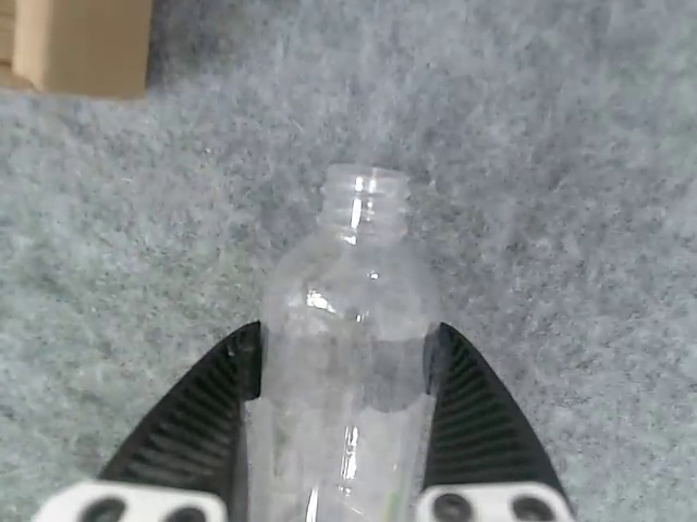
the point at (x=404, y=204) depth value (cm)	14.2
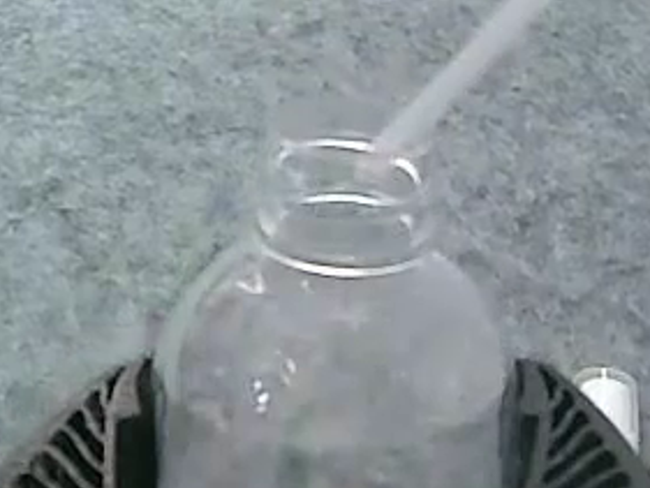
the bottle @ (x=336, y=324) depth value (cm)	12.4
